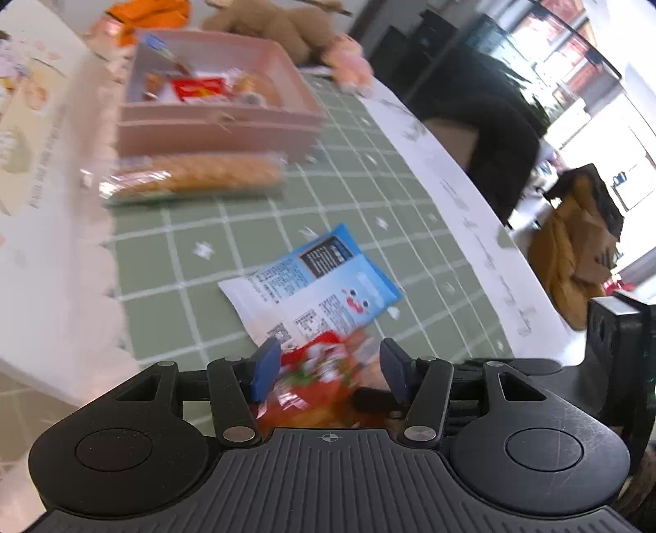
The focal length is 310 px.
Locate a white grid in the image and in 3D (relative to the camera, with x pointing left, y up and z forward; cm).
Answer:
(368, 184), at (-5.1, 10.6, 36.8)

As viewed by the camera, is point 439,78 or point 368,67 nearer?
point 368,67

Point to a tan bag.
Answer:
(573, 254)

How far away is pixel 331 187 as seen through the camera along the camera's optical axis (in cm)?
33.3

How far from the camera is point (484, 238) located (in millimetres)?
443

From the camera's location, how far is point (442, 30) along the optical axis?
1.604 m

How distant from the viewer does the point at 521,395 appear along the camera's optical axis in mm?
72

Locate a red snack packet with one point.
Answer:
[316, 368]

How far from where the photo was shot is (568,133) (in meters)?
1.653

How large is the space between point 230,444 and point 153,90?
0.372 m

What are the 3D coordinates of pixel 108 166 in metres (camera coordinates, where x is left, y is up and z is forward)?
(0.202, 0.095, 0.216)

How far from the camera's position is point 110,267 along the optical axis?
0.612ft

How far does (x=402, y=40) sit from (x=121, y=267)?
2.323m

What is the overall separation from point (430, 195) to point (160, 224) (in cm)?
36.3

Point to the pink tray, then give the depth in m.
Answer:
[221, 130], 0.241 m

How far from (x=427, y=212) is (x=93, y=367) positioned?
41.1 cm

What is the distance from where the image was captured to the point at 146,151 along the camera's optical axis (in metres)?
0.221

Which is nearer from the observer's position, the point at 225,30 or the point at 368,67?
the point at 225,30

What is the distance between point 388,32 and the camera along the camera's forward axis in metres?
1.747

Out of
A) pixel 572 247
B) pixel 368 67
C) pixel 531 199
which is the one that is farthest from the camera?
pixel 531 199

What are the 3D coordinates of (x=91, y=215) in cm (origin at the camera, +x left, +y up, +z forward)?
(19.1, 4.5, 19.0)

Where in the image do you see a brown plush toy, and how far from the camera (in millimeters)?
(283, 24), 396 millimeters
